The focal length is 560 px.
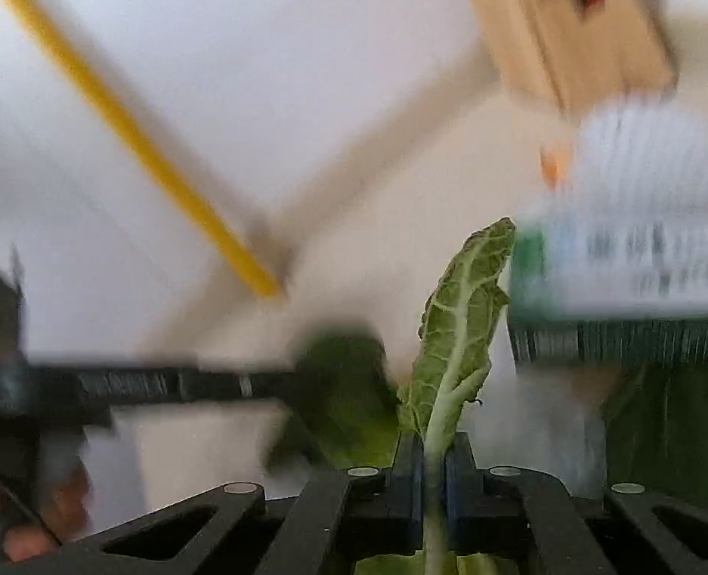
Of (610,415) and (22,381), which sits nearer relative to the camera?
(22,381)

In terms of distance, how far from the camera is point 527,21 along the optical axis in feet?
1.165

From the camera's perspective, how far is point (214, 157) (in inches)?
18.28

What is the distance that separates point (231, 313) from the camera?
0.501 m

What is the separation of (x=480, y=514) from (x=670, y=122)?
8.70 inches

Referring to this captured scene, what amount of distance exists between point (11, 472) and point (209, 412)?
0.765ft

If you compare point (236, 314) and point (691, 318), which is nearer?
point (691, 318)

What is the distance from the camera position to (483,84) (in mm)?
515

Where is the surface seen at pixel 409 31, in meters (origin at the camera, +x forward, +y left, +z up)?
(0.486, -0.045, 0.238)

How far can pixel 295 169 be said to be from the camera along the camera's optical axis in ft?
1.630

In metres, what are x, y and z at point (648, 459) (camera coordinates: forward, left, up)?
(0.197, -0.117, -0.069)

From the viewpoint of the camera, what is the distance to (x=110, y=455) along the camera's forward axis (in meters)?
0.526

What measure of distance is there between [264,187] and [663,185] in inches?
13.71

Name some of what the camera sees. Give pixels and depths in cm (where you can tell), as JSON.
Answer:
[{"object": "blurred green-and-white carton", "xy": [659, 289], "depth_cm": 19.7}, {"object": "darker leaf", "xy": [341, 402]}, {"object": "green cabbage leaf", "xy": [459, 319], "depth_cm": 13.9}]

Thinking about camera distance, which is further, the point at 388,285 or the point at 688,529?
the point at 388,285

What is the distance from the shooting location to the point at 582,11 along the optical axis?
32.4 centimetres

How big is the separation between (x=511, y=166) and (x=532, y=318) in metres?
0.222

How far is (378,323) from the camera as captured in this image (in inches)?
14.69
